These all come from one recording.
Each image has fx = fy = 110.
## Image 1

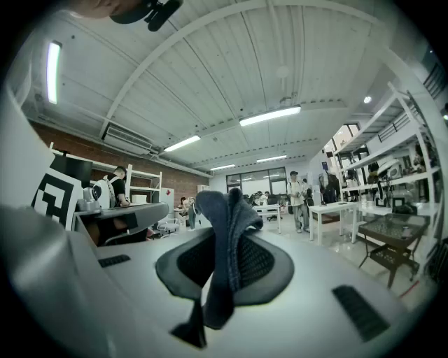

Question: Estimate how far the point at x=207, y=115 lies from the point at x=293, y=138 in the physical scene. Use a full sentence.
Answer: Between the point at x=293, y=138 and the point at x=207, y=115, the distance is 291 cm.

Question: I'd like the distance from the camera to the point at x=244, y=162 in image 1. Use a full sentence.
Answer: Along the camera's viewing axis, the point at x=244, y=162 in image 1 is 527 cm out.

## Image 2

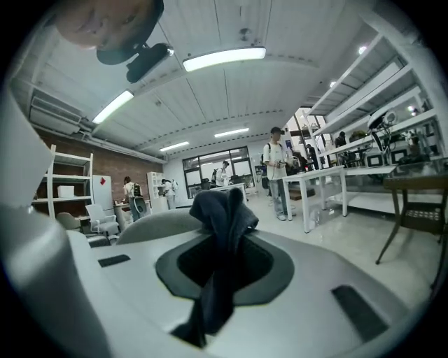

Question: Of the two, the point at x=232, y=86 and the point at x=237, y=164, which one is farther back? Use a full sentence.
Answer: Seen from the camera, of the point at x=232, y=86 and the point at x=237, y=164 the further one is the point at x=237, y=164.

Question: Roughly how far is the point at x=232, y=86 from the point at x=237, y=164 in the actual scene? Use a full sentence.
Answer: Measured point to point, the point at x=232, y=86 and the point at x=237, y=164 are 348 cm apart.

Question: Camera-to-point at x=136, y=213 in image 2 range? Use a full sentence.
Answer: The depth of the point at x=136, y=213 in image 2 is 203 cm.

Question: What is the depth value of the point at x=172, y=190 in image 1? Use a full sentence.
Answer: The scene depth at the point at x=172, y=190 in image 1 is 341 cm.

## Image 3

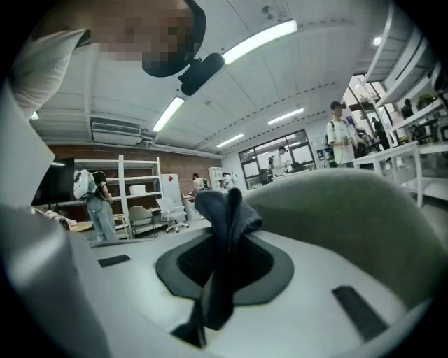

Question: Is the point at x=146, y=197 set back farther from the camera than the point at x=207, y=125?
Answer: nope

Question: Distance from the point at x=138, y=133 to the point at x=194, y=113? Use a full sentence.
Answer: The distance separating the point at x=194, y=113 and the point at x=138, y=133 is roughly 164 cm.

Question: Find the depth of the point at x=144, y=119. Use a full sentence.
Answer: The depth of the point at x=144, y=119 is 216 cm.

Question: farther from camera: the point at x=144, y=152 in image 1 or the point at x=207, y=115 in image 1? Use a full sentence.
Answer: Comparing the point at x=144, y=152 in image 1 with the point at x=207, y=115 in image 1, the object at greater depth is the point at x=144, y=152 in image 1.

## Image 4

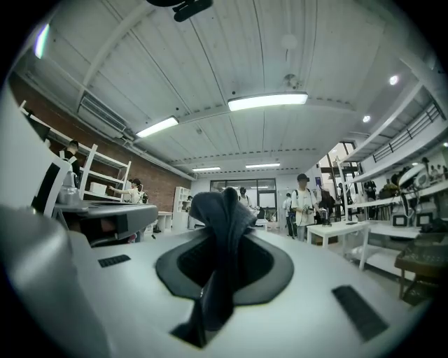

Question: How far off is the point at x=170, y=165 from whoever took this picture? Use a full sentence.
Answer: Relative to the camera, the point at x=170, y=165 sits at a depth of 407 cm.

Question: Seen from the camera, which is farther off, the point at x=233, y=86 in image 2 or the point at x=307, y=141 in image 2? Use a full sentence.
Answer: As for the point at x=233, y=86 in image 2 and the point at x=307, y=141 in image 2, the farther away is the point at x=307, y=141 in image 2.

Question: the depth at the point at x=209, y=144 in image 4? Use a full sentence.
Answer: The distance between the lens and the point at x=209, y=144 in image 4 is 310 cm.

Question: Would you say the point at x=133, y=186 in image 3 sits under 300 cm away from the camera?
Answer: yep

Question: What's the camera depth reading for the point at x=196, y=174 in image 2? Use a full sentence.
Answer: The point at x=196, y=174 in image 2 is at a depth of 497 cm.

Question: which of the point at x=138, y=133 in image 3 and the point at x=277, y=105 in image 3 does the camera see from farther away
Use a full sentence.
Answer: Of the point at x=138, y=133 in image 3 and the point at x=277, y=105 in image 3, the more remote from the camera is the point at x=277, y=105 in image 3.

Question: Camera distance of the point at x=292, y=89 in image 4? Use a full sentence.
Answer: The camera is separated from the point at x=292, y=89 in image 4 by 129 cm.

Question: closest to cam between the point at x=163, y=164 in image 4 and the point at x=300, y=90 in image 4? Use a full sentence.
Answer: Of the point at x=300, y=90 in image 4 and the point at x=163, y=164 in image 4, the one nearer the lens is the point at x=300, y=90 in image 4.

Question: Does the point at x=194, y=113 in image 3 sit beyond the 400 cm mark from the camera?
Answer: nope

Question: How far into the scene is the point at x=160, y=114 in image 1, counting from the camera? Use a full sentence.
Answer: The point at x=160, y=114 in image 1 is at a depth of 189 cm.

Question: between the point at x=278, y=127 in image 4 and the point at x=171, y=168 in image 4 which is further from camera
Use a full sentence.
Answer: Out of the point at x=278, y=127 in image 4 and the point at x=171, y=168 in image 4, the one further from the camera is the point at x=171, y=168 in image 4.

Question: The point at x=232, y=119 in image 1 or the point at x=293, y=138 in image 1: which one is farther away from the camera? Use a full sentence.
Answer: Between the point at x=232, y=119 in image 1 and the point at x=293, y=138 in image 1, the greater distance from the camera belongs to the point at x=293, y=138 in image 1.

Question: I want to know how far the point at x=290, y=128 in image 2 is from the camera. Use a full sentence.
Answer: In camera coordinates, the point at x=290, y=128 in image 2 has a depth of 511 cm.

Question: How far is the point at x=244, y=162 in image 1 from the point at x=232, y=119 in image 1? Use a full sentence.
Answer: The point at x=244, y=162 in image 1 and the point at x=232, y=119 in image 1 sit about 311 cm from each other.

